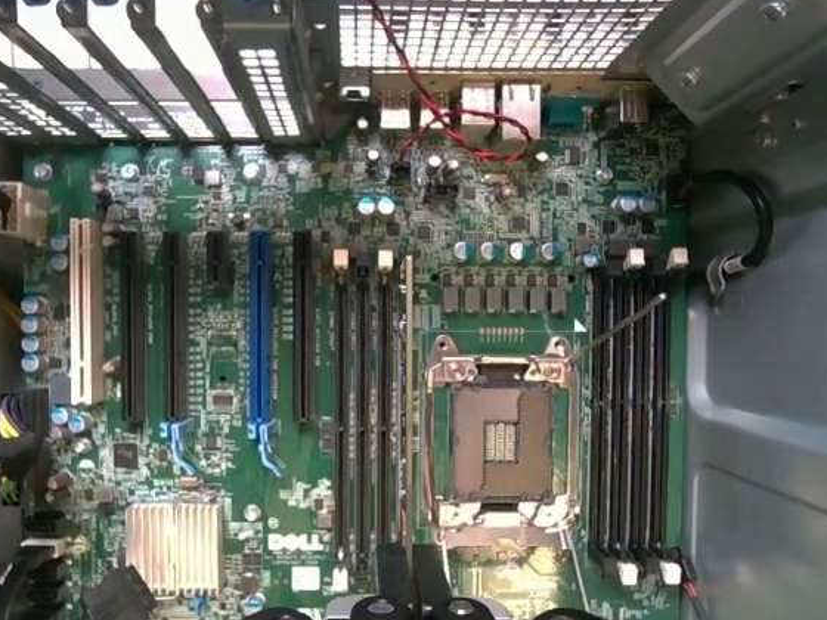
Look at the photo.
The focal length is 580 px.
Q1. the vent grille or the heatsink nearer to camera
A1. vent grille

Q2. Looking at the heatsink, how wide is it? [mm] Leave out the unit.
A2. 46

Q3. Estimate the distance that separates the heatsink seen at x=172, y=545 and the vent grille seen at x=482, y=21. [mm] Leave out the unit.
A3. 261

